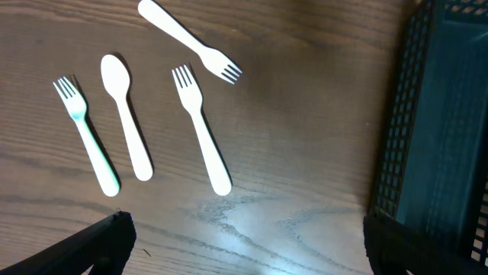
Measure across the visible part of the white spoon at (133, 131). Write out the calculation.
Real size ~ 16.4 cm
Edge pixels: (108, 55), (149, 178)
Apparent size = sqrt((149 - 108)**2 + (178 - 55)**2) = 130 px
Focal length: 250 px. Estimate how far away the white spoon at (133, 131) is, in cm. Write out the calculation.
Distance = focal length * real size / apparent size = 250 * 16.4 / 130 = 31.5 cm
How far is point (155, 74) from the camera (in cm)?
31.0
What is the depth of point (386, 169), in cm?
26.4
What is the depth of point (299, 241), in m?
0.294
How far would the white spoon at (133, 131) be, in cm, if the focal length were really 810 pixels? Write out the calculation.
Distance = focal length * real size / apparent size = 810 * 16.4 / 130 = 102.2 cm
